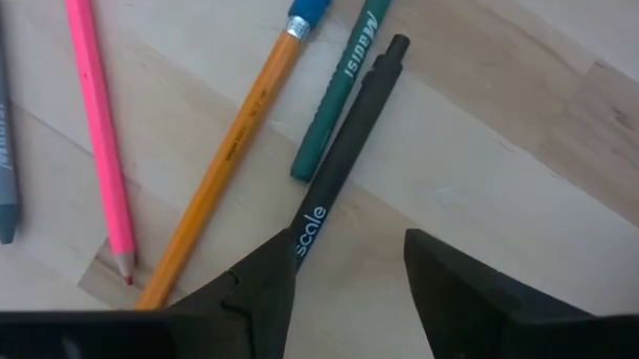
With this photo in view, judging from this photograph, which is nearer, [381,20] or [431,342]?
[431,342]

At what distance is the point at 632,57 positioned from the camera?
12.2cm

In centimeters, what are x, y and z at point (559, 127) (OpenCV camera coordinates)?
(8.7, -1.9, 12.2)

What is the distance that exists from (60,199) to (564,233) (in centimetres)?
18.3

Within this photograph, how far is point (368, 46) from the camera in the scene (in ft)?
0.383

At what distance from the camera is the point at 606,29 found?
122mm

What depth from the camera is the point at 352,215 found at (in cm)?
12.2

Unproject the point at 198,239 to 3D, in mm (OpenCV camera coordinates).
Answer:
(-43, 22, 122)

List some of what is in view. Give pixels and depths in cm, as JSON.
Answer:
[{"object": "black pen", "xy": [345, 150], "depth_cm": 11.5}]

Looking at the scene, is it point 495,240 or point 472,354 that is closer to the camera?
point 472,354

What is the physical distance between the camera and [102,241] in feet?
0.399

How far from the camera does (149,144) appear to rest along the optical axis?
0.398 feet

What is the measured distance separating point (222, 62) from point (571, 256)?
145 mm

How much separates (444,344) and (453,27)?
104 millimetres

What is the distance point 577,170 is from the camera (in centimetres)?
12.3

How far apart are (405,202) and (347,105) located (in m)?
0.041

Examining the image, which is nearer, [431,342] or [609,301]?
[431,342]

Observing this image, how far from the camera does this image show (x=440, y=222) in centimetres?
12.2
